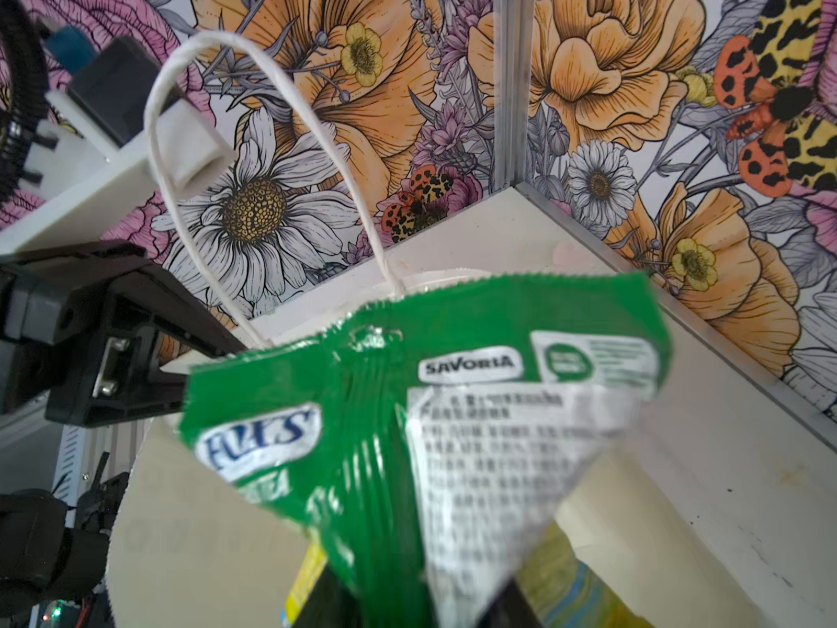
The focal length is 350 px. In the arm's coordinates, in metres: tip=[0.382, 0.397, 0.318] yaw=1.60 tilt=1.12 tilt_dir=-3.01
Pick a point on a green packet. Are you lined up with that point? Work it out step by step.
Green packet: at (414, 433)
Where the gripper would land if lowered straight down: (409, 534)
Error right in the picture ≈ 0.010 m
Error up in the picture ≈ 0.008 m
Picture right, in the arm's axes = (cos(yaw), sin(yaw)) = (cos(1.60), sin(1.60)) = (-0.029, 1.000)
Picture up, in the arm's axes = (-sin(yaw), cos(yaw)) = (-1.000, -0.029)
Move = error right * picture right + error up * picture up = 0.010 * (-0.029, 1.000) + 0.008 * (-1.000, -0.029) = (-0.008, 0.010) m
Goal = tip + move = (0.382, 0.397) + (-0.008, 0.010) = (0.374, 0.407) m
Length of the move = sqrt((-0.008)^2 + 0.010^2) = 0.013 m
Lined up (within 0.02 m)? 0.013 < 0.02, so yes
